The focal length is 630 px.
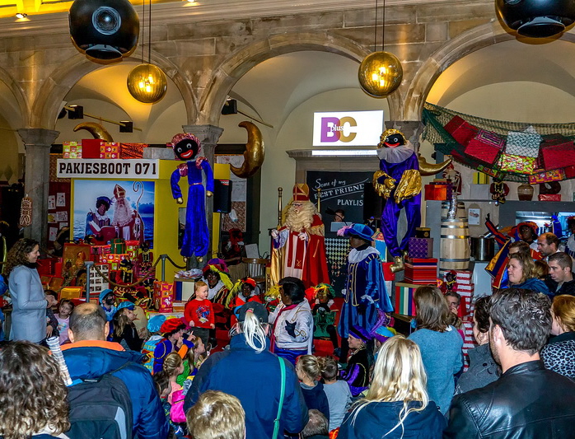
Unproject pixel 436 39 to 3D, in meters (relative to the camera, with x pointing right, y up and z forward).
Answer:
(1.91, 2.32, 8.07)

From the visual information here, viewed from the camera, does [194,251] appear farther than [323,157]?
No

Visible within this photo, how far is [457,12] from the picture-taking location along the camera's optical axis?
798 cm

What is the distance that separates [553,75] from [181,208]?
702 centimetres

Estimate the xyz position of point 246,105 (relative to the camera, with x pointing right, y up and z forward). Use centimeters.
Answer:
(-88, 247, 1353)

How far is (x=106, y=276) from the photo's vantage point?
919cm

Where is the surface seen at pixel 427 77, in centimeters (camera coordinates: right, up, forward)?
(180, 183, 812)

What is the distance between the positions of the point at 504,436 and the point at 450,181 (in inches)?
304

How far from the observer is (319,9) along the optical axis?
28.0 feet

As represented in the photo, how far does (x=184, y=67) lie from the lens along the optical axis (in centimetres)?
930

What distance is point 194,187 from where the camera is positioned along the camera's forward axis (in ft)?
29.8

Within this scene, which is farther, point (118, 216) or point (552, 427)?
point (118, 216)

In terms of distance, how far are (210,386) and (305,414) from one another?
46cm

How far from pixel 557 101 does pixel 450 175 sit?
3.42 meters

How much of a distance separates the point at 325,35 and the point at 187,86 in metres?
2.20

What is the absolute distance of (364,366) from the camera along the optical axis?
479 cm

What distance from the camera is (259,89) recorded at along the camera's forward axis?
1253 centimetres

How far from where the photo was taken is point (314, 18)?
8.62 meters

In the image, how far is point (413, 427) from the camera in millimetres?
2297

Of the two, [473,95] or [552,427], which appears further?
[473,95]

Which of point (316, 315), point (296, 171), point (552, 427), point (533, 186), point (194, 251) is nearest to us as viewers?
point (552, 427)

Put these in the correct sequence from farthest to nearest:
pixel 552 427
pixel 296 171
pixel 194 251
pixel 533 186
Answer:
pixel 296 171
pixel 533 186
pixel 194 251
pixel 552 427

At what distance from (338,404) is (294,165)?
9.88m
